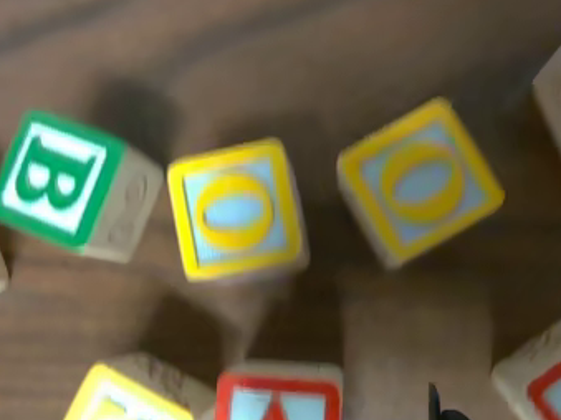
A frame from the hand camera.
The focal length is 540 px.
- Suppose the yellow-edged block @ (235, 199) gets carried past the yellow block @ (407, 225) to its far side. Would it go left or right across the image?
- Right.
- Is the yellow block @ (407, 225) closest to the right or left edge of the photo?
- Right.
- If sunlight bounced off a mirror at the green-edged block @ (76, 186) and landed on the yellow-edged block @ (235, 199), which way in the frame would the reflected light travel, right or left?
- Right.
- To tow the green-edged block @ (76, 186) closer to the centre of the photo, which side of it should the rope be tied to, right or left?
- Right.
